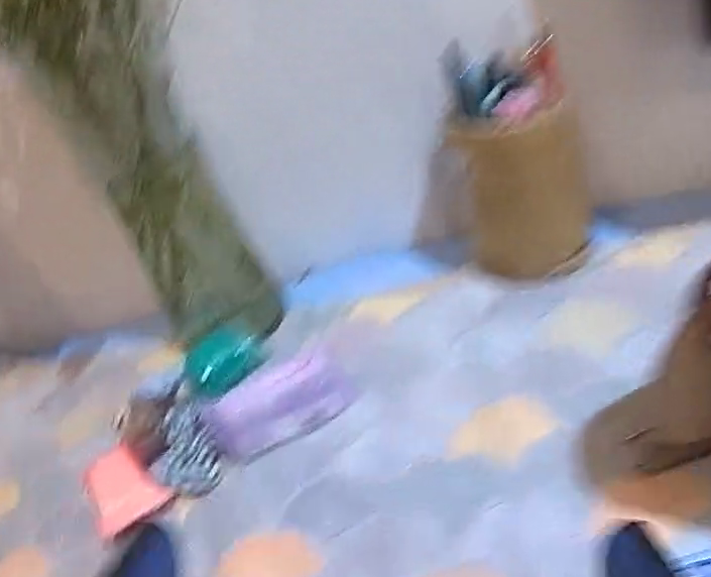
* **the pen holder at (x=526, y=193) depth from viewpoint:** 39 cm.
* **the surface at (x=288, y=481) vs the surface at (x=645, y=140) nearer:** The surface at (x=288, y=481).
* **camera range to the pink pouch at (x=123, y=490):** 35 cm.
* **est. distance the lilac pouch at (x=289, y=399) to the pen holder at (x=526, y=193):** 20 cm.
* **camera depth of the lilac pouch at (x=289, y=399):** 36 cm.
